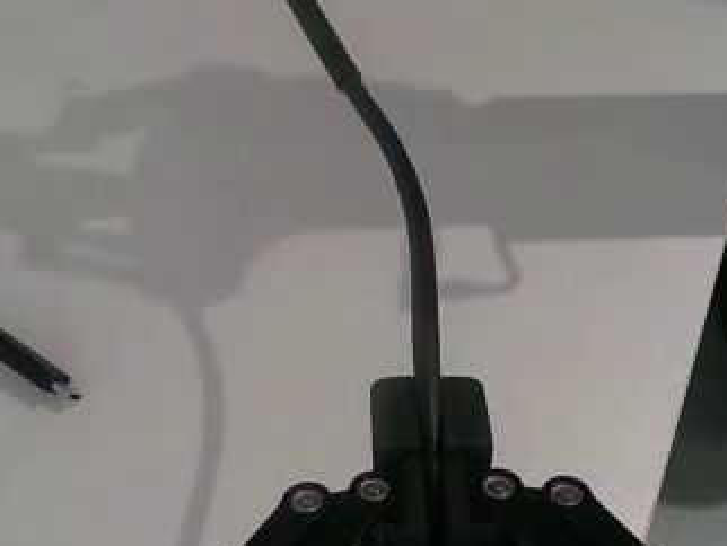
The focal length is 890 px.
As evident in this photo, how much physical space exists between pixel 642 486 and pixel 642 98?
0.500ft

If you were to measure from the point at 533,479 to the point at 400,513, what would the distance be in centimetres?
10.3

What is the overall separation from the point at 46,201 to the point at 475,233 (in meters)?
0.143

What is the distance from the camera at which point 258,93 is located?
33.0 centimetres

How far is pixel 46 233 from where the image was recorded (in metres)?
0.293

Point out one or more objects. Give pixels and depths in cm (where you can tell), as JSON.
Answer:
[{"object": "free plug", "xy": [39, 371], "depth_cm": 25.5}, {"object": "cable", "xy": [421, 249]}]

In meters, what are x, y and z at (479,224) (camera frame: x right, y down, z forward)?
(0.039, -0.016, 0.296)

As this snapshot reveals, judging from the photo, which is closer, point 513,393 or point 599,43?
point 513,393

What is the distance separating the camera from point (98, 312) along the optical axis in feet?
0.907

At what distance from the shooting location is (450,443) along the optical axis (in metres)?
0.158

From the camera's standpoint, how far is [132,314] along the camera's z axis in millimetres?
276

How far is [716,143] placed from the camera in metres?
0.318

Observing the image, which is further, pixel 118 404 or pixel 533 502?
pixel 118 404

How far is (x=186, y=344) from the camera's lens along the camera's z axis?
270 mm

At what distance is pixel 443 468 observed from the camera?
0.154m

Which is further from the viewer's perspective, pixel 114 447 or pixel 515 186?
pixel 515 186

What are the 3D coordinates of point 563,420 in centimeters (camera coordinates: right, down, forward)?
(5.9, 4.3, 25.7)

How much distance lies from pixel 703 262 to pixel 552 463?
0.091m
